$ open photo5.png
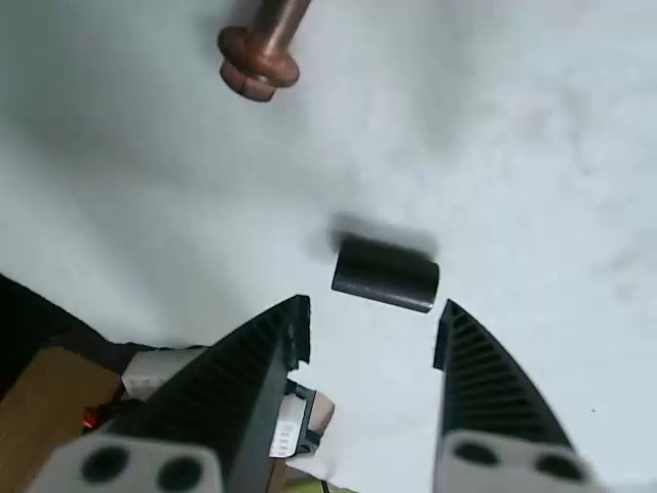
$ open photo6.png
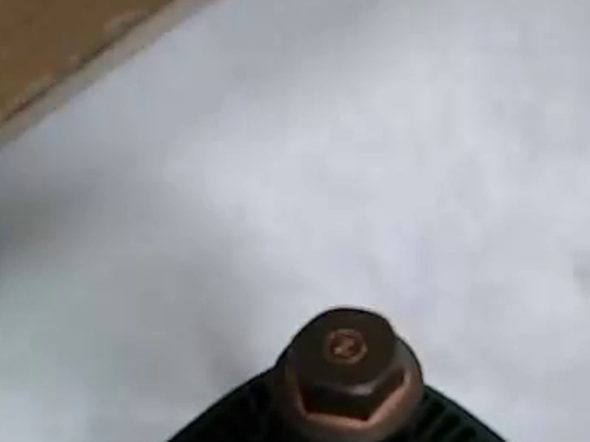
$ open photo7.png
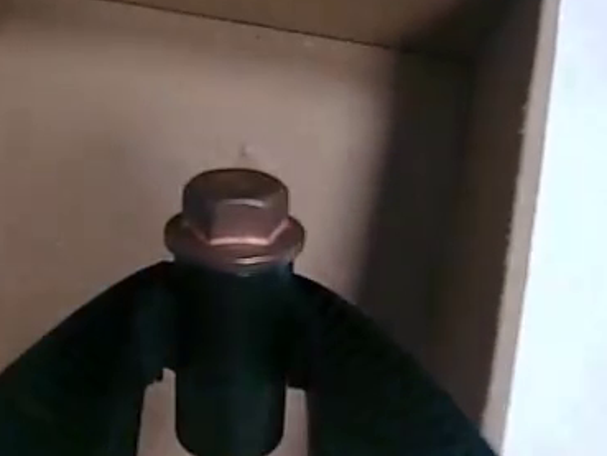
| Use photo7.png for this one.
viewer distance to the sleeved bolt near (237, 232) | 0.12 m |
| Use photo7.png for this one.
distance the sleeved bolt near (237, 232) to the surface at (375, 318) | 0.08 m |
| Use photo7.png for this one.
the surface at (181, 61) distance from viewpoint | 0.21 m |
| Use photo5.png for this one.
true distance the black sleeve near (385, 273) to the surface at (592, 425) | 0.14 m |
